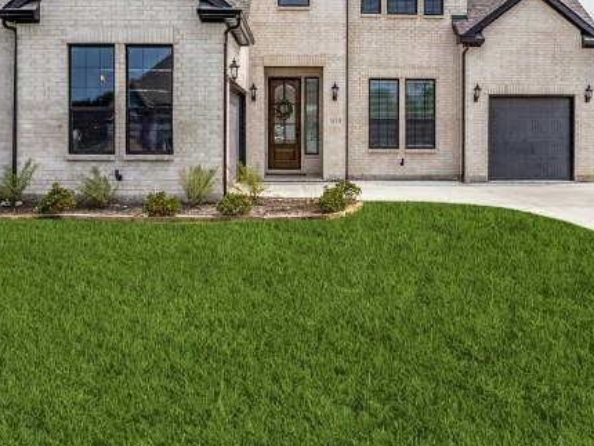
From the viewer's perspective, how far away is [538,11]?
1917cm

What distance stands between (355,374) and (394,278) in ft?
8.99

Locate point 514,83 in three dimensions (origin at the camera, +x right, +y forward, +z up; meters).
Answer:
(6.37, 19.45, 4.08)

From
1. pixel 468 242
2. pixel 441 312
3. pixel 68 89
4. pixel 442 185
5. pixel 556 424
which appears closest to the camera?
pixel 556 424

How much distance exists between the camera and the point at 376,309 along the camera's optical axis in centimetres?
669

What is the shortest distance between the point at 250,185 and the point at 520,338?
29.3 feet

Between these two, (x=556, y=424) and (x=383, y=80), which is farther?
(x=383, y=80)

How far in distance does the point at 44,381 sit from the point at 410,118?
1640 centimetres

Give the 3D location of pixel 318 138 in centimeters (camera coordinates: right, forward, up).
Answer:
(65, 2002, 250)

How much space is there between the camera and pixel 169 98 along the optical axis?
14.0 metres

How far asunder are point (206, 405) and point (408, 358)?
1.63m

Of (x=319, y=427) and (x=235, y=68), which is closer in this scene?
(x=319, y=427)

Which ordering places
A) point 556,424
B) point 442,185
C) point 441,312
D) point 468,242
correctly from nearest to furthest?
point 556,424 < point 441,312 < point 468,242 < point 442,185

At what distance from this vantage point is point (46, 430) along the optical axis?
178 inches

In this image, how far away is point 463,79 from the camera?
1970 centimetres

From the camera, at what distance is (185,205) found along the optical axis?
13.6m

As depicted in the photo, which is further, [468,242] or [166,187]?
[166,187]

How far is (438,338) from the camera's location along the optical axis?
5.91 metres

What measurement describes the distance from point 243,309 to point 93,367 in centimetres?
170

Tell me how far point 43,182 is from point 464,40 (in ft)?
39.0

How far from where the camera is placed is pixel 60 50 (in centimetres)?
1386

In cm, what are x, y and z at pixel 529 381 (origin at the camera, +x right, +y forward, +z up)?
(168, 507, -111)

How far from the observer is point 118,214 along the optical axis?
12.8 m
